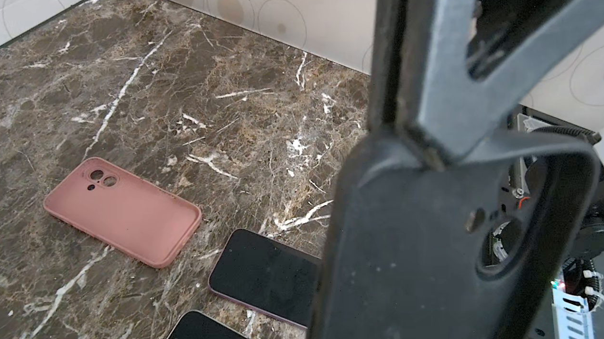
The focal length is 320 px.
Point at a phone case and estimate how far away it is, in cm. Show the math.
Location: (105, 201)
Endpoints: (63, 180), (185, 242)
Size in pixels = √((185 − 63)² + (242 − 180)²) = 137 px
True size ≈ 15.4 cm
Depth = focal length × true size ÷ size in pixels = 320 × 15.4 ÷ 137 = 36.0 cm
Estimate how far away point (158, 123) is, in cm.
42.6
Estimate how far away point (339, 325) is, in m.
0.08
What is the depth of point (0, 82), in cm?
42.3
